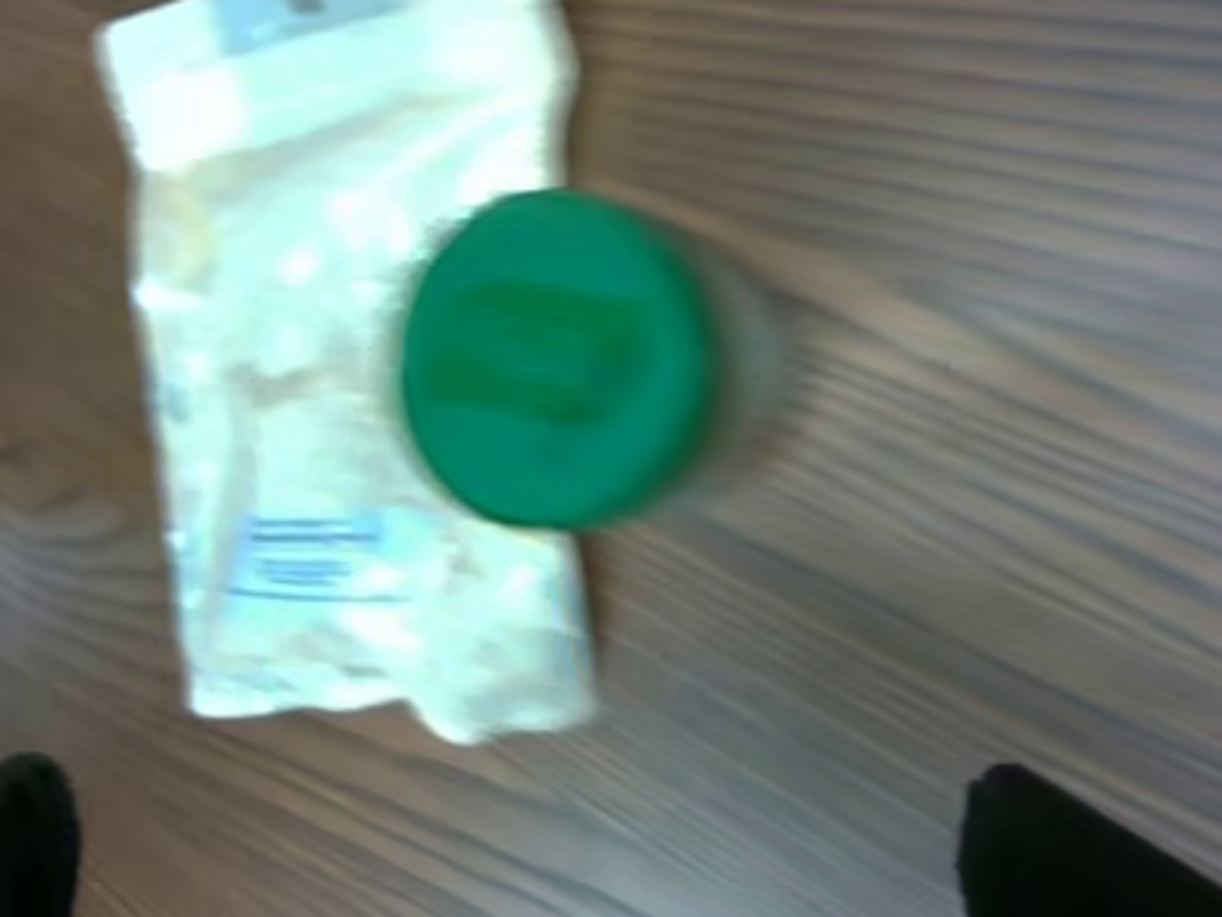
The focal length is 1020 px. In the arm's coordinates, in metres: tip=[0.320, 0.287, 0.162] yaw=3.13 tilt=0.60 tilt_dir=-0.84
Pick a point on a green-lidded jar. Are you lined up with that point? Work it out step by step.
Green-lidded jar: pixel (584, 350)
Spot straight below the gripper: (836, 587)
Offset right in the picture ≈ -0.033 m
Offset up in the picture ≈ 0.053 m
Picture right, in the arm's axes = (cos(yaw), sin(yaw)) = (cos(3.13), sin(3.13)) = (-1.000, 0.012)
Picture up, in the arm's axes = (-sin(yaw), cos(yaw)) = (-0.012, -1.000)
Move = offset right · picture right + offset up · picture up = -0.033 · (-1.000, 0.012) + 0.053 · (-0.012, -1.000) = (0.032, -0.053) m
Goal = tip + move = (0.320, 0.287) + (0.032, -0.053) = (0.352, 0.234) m
Length of the move = √(0.032² + (-0.053)²) = 0.062 m
Lined up (within 0.02 m)? 0.062 ≥ 0.02, so no
